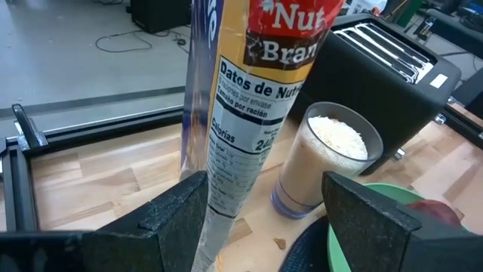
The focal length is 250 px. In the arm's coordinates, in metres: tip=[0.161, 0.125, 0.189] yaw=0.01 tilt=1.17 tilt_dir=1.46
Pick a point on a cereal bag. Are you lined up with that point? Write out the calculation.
Cereal bag: at (256, 113)
Spot straight below the gripper: below the picture
Gap right in the picture: about -0.015 m
Gap up in the picture: about -0.002 m
Picture right, in the arm's axes = (cos(yaw), sin(yaw)) = (cos(0.01), sin(0.01)) = (1.000, 0.010)
Picture up, in the arm's axes = (-sin(yaw), cos(yaw)) = (-0.010, 1.000)
Move = gap right * picture right + gap up * picture up = -0.015 * (1.000, 0.010) + (-0.002) * (-0.010, 1.000) = (-0.015, -0.002) m
Target = tip + move = (0.161, 0.125) + (-0.015, -0.002) = (0.146, 0.123) m
Distance to move = sqrt((-0.015)^2 + (-0.002)^2) = 0.015 m
Lined up (within 0.02 m)? 0.015 < 0.02, so yes
